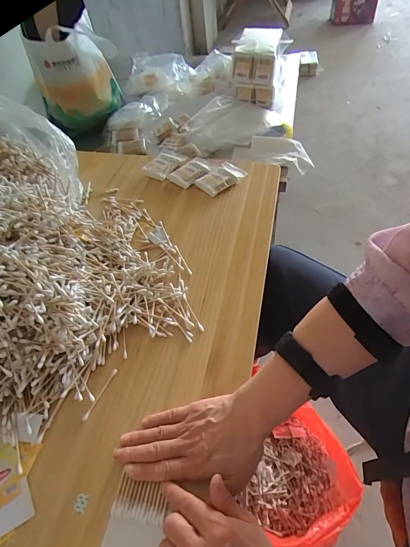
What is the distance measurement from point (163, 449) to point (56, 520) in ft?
0.43

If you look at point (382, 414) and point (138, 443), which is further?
point (382, 414)

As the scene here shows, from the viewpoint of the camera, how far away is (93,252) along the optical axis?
0.56 metres

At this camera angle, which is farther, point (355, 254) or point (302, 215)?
point (302, 215)

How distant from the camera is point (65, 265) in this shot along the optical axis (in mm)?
499

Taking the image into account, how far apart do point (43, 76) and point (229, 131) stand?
0.47m

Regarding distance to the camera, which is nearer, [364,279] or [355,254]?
[364,279]

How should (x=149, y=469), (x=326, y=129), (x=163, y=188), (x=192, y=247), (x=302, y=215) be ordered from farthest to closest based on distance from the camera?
(x=326, y=129) > (x=302, y=215) > (x=163, y=188) > (x=192, y=247) > (x=149, y=469)

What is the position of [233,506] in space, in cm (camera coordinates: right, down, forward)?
(2.9, 23.1, 33.7)

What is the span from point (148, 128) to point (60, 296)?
25.88 inches

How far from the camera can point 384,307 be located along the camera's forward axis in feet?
1.01

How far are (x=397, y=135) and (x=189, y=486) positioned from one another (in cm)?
169.6

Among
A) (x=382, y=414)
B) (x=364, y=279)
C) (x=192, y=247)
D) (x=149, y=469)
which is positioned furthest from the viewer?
(x=192, y=247)

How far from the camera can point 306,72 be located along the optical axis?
187.2 cm

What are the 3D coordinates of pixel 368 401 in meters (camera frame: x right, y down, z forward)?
(0.231, 0.181, 0.481)

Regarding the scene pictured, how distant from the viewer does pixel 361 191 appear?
1381mm

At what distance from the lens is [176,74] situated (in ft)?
3.56

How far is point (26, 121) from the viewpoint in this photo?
625 mm

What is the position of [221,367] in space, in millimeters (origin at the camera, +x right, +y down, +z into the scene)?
(22, 127, 461)

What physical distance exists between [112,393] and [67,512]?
129 millimetres

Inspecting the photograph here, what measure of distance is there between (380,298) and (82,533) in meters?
0.38

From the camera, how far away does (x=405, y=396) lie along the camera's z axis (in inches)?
18.30

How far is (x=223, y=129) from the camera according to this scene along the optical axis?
0.88 metres
